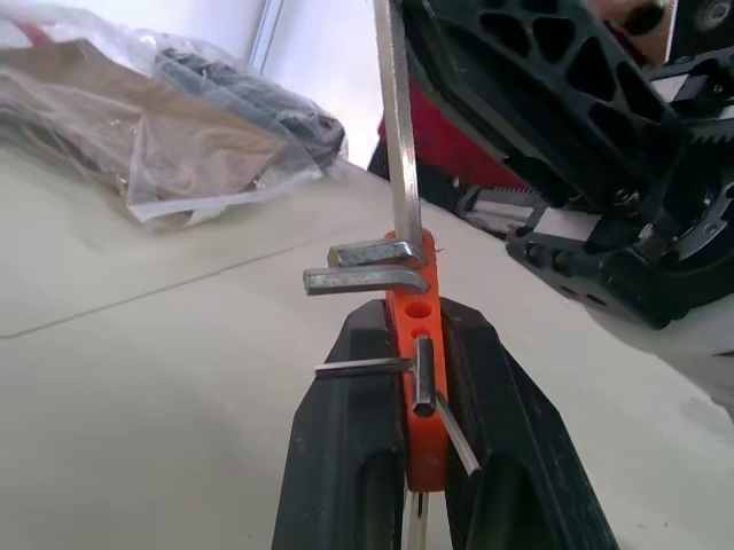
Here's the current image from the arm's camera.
Input: From the camera, how far is the surface at x=532, y=179? Round it.
Output: roughly 10 centimeters
Input: Identify the one closer to the camera: the hex key holder at x=420, y=354 or the surface at x=18, y=57.
Output: the hex key holder at x=420, y=354
Input: What's the distance to the surface at x=629, y=163 from the camera position? Round it.
Output: roughly 9 centimeters
Input: Range to the surface at x=397, y=370? Round it.
Output: roughly 7 centimeters
Input: Distance from the surface at x=494, y=77 to the hex key holder at x=420, y=354? Round it.
Output: roughly 5 centimeters
Input: the depth at the surface at x=494, y=77? Round it.
Output: roughly 8 centimeters
Input: which one closer to camera, the surface at x=352, y=342 or the surface at x=129, y=59?
Output: the surface at x=352, y=342
Input: How far are the surface at x=629, y=163 and the surface at x=352, y=342 from each other? Round it.
Output: roughly 7 centimeters
